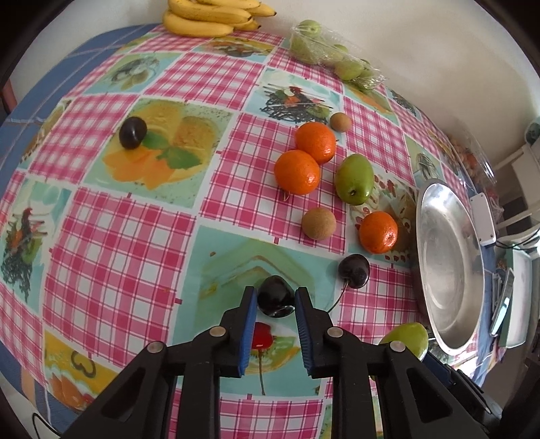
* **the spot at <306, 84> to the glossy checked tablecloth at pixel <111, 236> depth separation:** 4.4 inches
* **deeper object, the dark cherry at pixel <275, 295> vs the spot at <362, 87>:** the spot at <362, 87>
